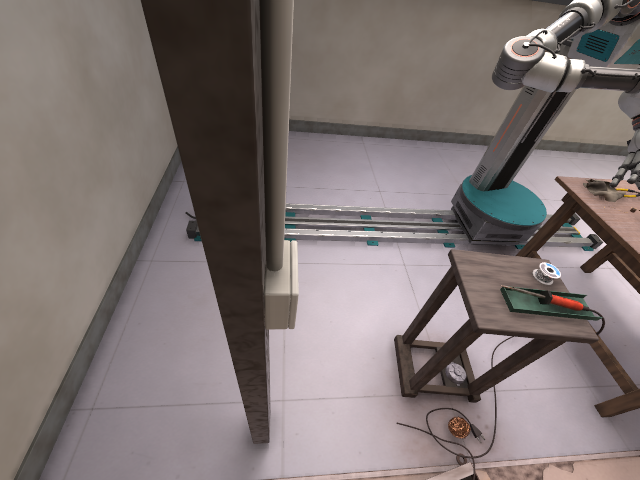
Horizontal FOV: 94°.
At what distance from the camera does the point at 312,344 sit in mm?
1166

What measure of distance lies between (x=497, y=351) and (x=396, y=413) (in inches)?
21.00

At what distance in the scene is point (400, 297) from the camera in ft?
4.483

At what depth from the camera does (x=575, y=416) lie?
109.3 cm

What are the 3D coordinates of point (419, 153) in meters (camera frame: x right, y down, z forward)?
(0.774, -0.673, 2.315)

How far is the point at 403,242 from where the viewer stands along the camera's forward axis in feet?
5.285

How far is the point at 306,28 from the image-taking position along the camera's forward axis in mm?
1850

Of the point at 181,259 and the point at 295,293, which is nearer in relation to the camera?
the point at 295,293

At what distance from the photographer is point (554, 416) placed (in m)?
1.085

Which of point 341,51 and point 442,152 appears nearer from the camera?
point 341,51

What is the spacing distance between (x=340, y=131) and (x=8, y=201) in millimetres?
2026

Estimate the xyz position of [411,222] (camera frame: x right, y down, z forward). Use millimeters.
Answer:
(522, -100, 1697)

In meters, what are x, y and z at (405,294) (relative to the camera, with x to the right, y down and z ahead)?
(0.397, 0.253, 1.381)

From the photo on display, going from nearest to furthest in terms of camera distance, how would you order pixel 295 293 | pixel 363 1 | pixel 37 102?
pixel 295 293 < pixel 37 102 < pixel 363 1

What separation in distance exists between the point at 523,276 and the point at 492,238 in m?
0.880

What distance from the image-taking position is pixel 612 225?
1.049m

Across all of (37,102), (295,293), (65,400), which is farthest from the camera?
(65,400)

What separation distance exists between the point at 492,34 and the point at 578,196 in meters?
1.421

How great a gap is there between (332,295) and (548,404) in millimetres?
905

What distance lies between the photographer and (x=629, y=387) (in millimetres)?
1023

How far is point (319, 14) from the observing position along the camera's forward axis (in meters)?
1.803

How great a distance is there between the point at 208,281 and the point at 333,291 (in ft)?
1.820

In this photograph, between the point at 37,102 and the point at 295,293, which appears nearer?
the point at 295,293
